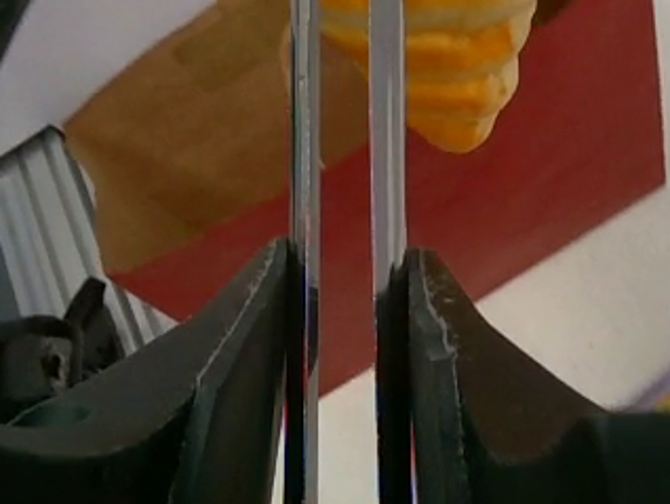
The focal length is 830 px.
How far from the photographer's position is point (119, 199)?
0.500 m

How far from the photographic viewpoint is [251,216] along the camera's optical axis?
41.9 centimetres

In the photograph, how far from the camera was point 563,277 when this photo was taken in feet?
2.004

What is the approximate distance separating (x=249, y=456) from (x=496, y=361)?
0.034m

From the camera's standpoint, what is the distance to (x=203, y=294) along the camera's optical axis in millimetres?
454

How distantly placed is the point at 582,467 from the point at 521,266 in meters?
0.584

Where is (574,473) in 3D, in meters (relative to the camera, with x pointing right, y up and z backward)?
(0.011, -0.010, -0.038)

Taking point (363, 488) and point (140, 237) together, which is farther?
point (363, 488)

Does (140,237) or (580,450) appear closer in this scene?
(580,450)

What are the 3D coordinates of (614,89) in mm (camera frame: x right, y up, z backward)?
(163, 94, -465)

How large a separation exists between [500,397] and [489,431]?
12 mm

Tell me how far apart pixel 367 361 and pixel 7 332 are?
25.5 centimetres

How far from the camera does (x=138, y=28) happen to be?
0.787m

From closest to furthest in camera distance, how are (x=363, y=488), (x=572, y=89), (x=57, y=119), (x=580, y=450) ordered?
(x=580, y=450) → (x=572, y=89) → (x=363, y=488) → (x=57, y=119)

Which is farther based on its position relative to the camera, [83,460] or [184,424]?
[184,424]

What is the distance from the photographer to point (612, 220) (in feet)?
2.009

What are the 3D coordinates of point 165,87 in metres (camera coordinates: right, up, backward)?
(-0.105, 0.102, -0.512)

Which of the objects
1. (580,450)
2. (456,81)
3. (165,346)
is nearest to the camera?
(580,450)

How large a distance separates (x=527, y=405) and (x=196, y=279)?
374 mm

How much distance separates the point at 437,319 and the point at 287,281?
0.121 feet

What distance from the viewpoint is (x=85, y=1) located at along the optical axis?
0.740 m

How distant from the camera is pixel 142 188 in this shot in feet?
1.792

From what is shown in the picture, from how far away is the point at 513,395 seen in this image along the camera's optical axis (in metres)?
0.082
